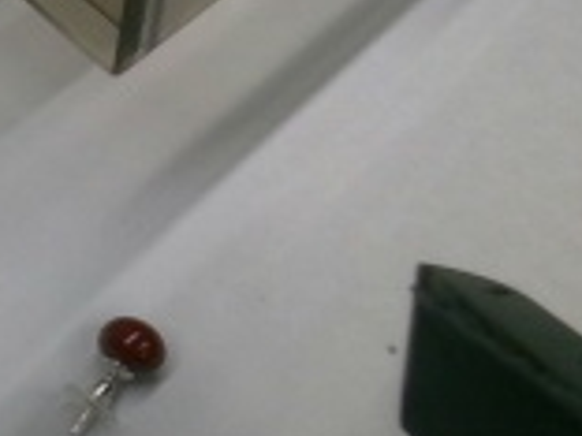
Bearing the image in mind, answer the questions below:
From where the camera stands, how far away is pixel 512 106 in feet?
0.594

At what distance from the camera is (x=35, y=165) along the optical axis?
0.148 m

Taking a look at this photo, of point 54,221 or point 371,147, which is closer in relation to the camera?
point 54,221

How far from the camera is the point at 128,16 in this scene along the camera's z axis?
111 millimetres

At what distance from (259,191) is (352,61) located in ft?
0.128

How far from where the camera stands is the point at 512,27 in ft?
0.631

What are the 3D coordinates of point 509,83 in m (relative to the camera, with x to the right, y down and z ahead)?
(0.043, -0.027, 0.184)

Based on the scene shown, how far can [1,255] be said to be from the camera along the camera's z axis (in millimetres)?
138

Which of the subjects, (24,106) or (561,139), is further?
(561,139)

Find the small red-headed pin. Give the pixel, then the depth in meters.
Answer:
[117, 367], 0.128 meters

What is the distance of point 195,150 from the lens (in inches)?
6.23

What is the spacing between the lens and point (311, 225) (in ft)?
0.511

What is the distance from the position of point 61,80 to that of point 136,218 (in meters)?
0.035

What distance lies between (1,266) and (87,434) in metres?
0.034

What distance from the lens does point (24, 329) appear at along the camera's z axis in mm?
132

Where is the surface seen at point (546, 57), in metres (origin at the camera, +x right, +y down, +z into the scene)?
(0.052, -0.033, 0.190)

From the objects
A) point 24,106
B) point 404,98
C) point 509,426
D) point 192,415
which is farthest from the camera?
point 404,98

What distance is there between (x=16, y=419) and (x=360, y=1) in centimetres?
11.6
